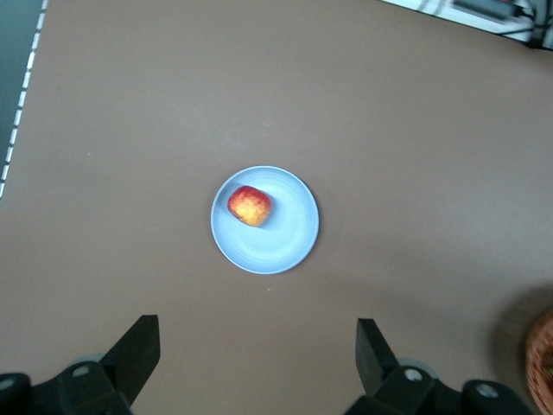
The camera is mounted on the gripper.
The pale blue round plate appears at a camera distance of 639 millimetres.
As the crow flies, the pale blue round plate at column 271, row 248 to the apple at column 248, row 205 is 131 millimetres.
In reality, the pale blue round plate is 201 millimetres wide.
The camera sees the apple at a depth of 542 millimetres.
